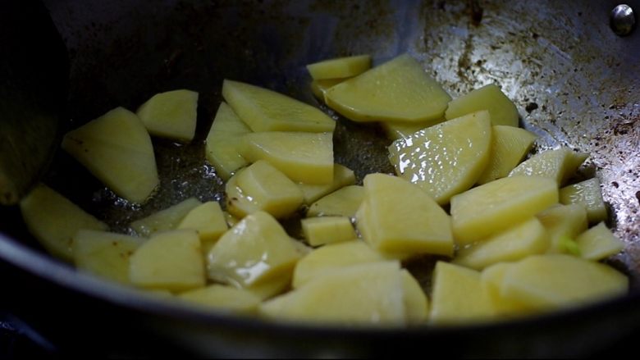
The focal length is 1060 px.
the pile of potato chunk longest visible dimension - 19.6 cm.
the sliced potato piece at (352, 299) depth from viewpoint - 30.9 cm.
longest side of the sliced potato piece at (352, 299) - 4.2 cm.
